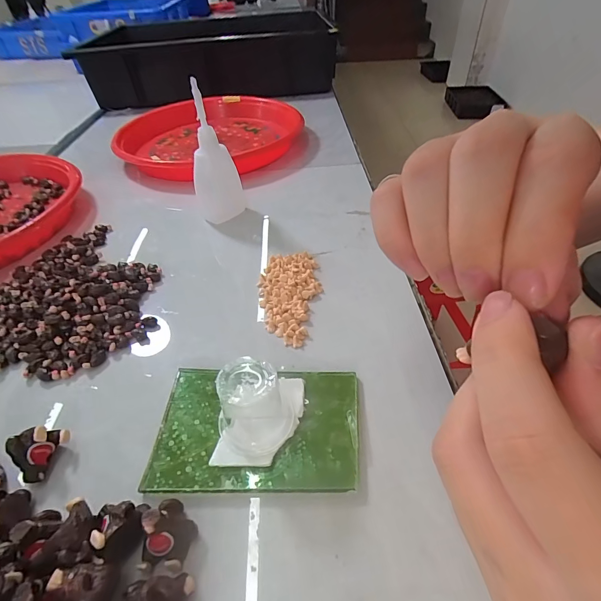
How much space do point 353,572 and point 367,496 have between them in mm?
29

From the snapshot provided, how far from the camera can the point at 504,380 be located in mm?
84

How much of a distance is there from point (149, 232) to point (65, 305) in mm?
107

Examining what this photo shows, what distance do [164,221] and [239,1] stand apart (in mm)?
1906

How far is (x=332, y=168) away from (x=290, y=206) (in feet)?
0.324

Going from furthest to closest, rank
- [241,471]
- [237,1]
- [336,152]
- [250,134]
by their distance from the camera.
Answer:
[237,1], [250,134], [336,152], [241,471]

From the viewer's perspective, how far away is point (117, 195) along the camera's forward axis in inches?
15.57

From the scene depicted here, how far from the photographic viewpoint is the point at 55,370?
0.720ft

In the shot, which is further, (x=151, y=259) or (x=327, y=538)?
(x=151, y=259)

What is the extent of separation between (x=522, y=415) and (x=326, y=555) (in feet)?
0.379

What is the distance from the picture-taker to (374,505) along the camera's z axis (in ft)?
0.532

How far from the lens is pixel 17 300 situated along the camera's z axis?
259 mm

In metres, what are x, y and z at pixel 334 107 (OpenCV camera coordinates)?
(0.054, -0.310, 0.577)

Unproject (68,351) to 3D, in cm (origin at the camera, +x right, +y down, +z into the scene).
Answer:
(-14.8, 3.2, 23.0)

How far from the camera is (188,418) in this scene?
193 mm

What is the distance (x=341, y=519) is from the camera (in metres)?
0.160

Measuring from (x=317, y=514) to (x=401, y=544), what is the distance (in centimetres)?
3.7

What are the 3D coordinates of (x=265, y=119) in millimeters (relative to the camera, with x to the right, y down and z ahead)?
(-52, -266, 526)

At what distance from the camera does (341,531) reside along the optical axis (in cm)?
15.6

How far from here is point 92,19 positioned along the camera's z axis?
29.23 inches

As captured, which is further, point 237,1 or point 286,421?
point 237,1

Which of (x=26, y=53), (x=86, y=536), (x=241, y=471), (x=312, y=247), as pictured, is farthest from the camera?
(x=26, y=53)

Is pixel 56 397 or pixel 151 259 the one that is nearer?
pixel 56 397
